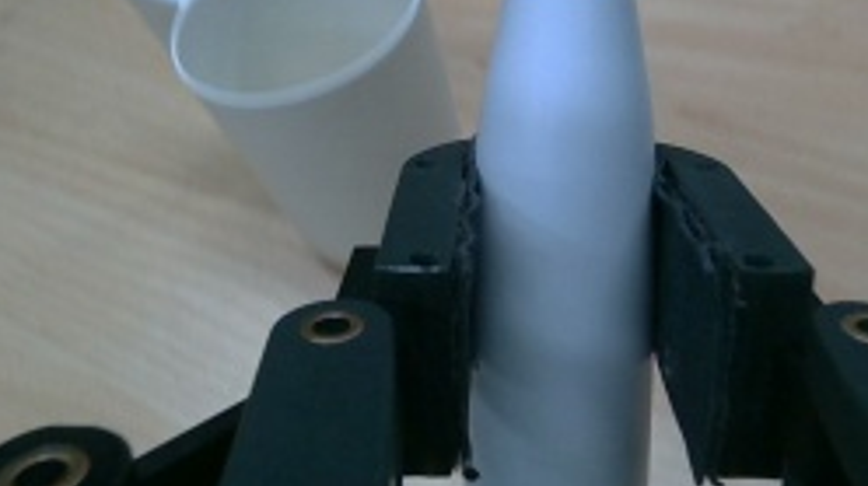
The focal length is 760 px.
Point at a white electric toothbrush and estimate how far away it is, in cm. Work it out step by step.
Location: (561, 382)
Endpoints: (477, 155), (652, 160)
Apparent size = √((652 − 477)² + (160 − 155)²) = 175 px
Actual size ≈ 2.1 cm
Depth = focal length × actual size ÷ apparent size = 760 × 2.1 ÷ 175 = 9.1 cm
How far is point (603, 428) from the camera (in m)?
0.09
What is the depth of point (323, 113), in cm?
20.6
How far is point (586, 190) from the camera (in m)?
0.09
